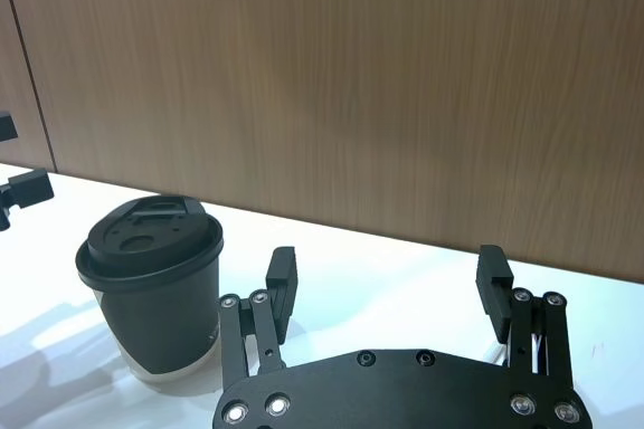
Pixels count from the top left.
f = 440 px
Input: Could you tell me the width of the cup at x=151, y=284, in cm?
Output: 7.7
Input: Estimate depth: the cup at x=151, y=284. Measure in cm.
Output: 25.1
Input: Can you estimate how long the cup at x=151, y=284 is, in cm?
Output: 12.1
